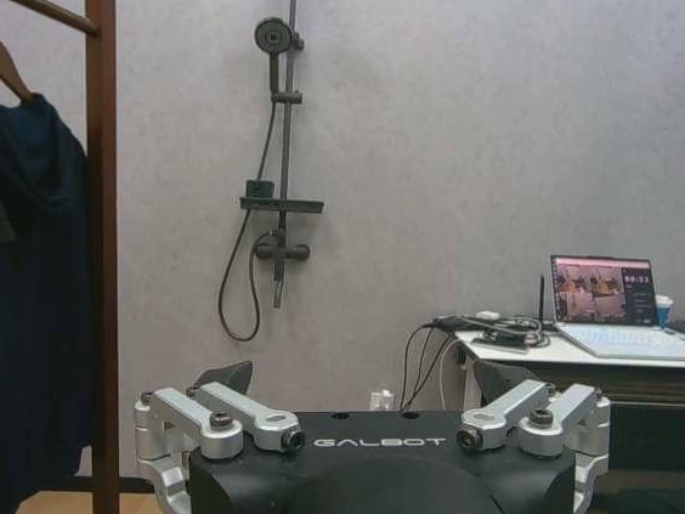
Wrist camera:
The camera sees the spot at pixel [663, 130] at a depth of 1.7 metres.
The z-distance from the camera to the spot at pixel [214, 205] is 1.7 metres.
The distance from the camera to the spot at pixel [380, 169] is 1.7 metres.
